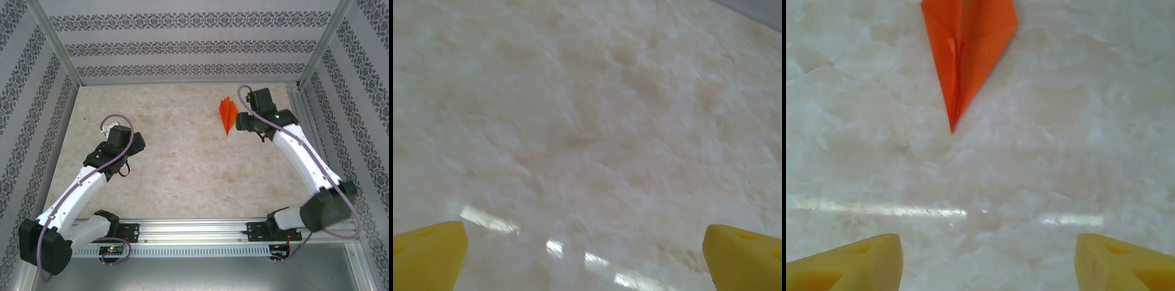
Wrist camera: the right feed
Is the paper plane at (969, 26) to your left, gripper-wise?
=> yes
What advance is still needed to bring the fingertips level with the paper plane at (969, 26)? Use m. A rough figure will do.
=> ~0.26 meters
